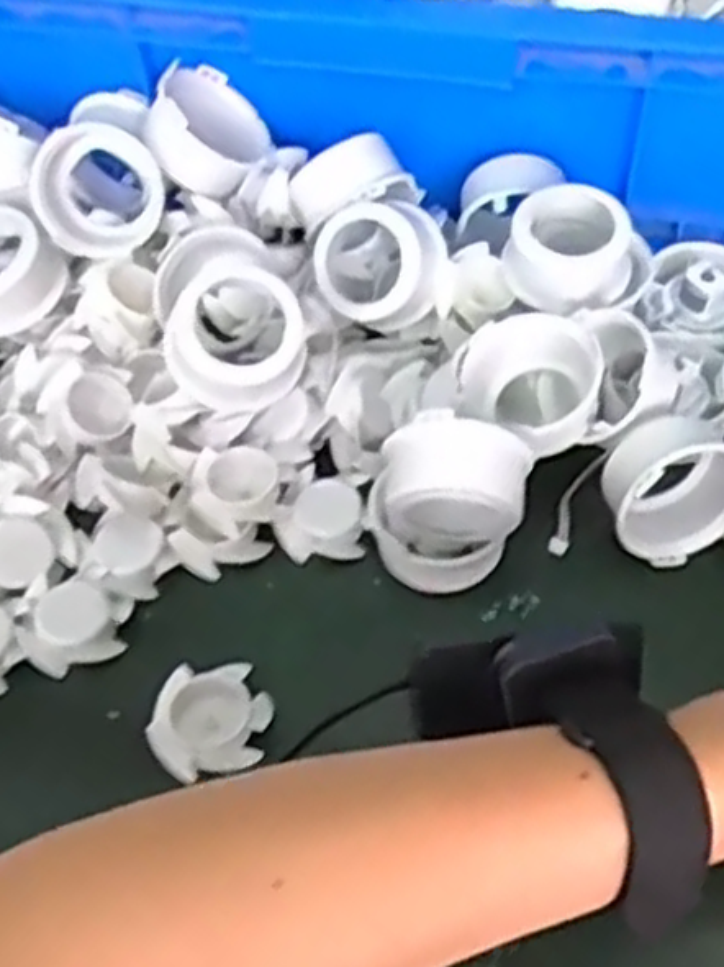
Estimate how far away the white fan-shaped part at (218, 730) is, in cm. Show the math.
Edges: (148, 724), (270, 723)
Real span ≈ 4.3 cm
Span in pixels = √((270 − 148)² + (724 − 723)²) = 122 px
Focal length ≈ 1110 px
Depth = focal length × real span / span in pixels = 1110 × 4.3 / 122 = 39.1 cm
